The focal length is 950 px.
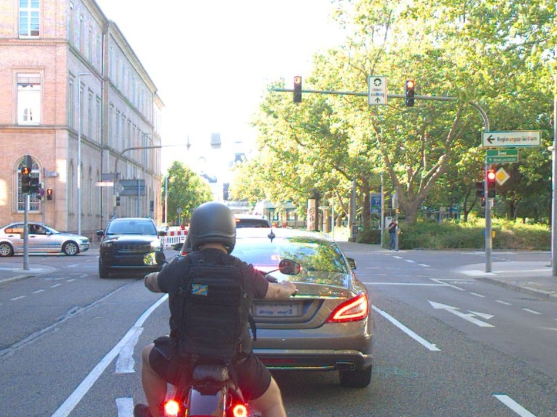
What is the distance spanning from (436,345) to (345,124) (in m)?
49.6

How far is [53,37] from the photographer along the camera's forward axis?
158 feet

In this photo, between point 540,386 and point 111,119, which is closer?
point 540,386

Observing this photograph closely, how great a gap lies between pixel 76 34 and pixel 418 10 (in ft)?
102

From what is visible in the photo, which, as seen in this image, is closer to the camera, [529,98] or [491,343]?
[491,343]

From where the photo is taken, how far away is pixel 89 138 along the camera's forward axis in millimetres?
55514

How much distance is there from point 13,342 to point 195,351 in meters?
8.39

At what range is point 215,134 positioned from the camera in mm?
51926

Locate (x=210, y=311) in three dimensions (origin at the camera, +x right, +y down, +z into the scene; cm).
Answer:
(-34, 49, 478)

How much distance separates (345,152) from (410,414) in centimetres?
6276

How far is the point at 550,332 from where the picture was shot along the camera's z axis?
1394cm

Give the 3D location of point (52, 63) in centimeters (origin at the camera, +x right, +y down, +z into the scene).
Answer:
(-1149, -702, 4802)

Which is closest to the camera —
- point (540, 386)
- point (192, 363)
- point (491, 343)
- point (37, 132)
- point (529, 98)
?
point (192, 363)

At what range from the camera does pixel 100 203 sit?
59.6 metres

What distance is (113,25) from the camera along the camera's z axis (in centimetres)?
6044

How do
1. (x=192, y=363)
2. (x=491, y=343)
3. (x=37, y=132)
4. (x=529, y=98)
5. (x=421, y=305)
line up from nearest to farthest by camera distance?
(x=192, y=363)
(x=491, y=343)
(x=421, y=305)
(x=37, y=132)
(x=529, y=98)

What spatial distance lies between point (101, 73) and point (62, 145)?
43.5 feet

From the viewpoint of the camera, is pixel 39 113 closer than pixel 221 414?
No

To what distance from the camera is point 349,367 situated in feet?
26.6

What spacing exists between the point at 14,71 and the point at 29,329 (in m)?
36.4

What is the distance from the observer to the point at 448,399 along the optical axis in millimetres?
8361

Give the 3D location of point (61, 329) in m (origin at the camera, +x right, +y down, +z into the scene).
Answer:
(-3.16, 1.68, 13.74)

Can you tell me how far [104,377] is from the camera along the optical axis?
30.6ft
